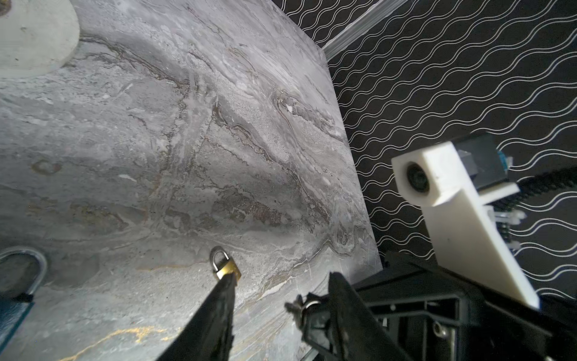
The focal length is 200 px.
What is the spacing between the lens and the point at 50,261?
0.144 meters

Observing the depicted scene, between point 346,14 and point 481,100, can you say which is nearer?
point 481,100

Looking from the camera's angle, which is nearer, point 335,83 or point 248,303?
point 248,303

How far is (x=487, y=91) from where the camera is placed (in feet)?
1.566

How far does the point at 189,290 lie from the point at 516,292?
241 mm

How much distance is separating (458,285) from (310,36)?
0.778 m

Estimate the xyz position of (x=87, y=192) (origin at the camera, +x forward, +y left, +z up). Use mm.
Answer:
(169, 164, -19)

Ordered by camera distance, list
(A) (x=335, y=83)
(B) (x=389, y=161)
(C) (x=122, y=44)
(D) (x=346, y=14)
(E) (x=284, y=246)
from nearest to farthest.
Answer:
(C) (x=122, y=44) < (E) (x=284, y=246) < (B) (x=389, y=161) < (D) (x=346, y=14) < (A) (x=335, y=83)

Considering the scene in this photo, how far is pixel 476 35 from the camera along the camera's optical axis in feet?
1.636

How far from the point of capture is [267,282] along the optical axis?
275 millimetres

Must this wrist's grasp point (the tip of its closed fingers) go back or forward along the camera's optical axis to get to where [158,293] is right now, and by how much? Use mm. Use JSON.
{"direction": "forward", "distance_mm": 91}

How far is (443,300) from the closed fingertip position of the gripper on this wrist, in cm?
8.2

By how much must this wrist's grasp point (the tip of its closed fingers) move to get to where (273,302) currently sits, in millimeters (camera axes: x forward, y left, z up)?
(179, 13, -118)

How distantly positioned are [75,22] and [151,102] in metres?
0.083

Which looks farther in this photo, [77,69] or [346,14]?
[346,14]

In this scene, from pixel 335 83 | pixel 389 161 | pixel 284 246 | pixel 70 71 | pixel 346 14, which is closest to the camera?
pixel 70 71

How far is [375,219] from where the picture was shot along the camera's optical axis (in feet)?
2.081

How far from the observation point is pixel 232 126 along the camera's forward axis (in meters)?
0.309

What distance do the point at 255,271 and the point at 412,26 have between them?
0.751 m

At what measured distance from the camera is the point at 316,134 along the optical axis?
0.506 m

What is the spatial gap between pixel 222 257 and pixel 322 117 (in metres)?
0.435

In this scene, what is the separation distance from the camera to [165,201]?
211 mm

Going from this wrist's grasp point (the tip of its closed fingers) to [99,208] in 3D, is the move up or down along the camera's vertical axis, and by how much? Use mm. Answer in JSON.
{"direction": "up", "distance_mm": 19}

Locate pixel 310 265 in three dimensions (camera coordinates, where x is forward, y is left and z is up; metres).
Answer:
(0.350, -0.047, -0.156)

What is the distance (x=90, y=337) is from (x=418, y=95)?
0.746 m

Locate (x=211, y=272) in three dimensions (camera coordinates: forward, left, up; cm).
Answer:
(22.4, 8.1, -10.8)

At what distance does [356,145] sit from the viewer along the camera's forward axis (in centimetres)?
69.4
